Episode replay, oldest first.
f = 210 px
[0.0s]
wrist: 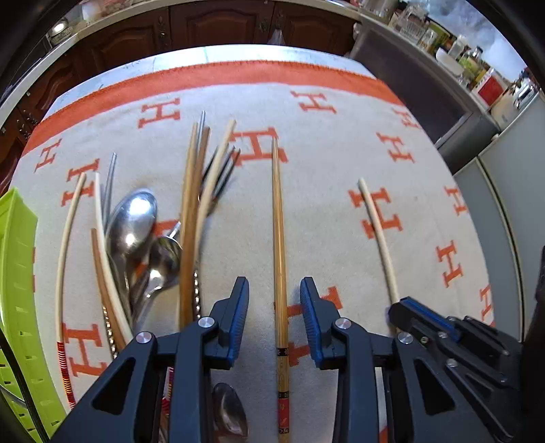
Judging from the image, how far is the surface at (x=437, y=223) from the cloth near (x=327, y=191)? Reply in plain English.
approx 15 cm
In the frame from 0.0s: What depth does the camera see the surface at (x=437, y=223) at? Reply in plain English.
About 18 cm.
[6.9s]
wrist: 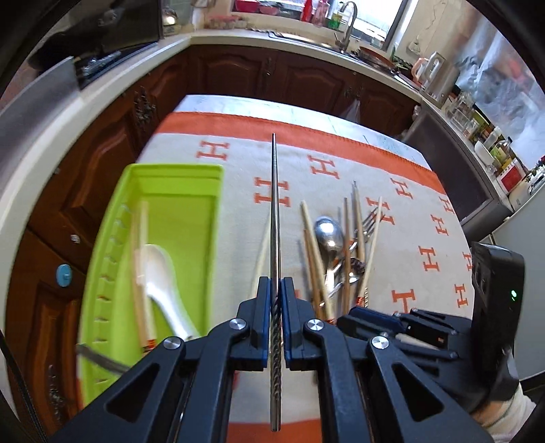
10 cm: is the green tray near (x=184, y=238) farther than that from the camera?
Yep
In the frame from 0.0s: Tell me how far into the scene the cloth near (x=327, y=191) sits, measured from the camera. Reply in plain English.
17 cm or so.
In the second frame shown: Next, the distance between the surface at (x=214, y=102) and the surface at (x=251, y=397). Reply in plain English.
Straight line: 50 cm.
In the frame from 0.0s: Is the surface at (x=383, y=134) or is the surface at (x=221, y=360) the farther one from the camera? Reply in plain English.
The more distant is the surface at (x=383, y=134).
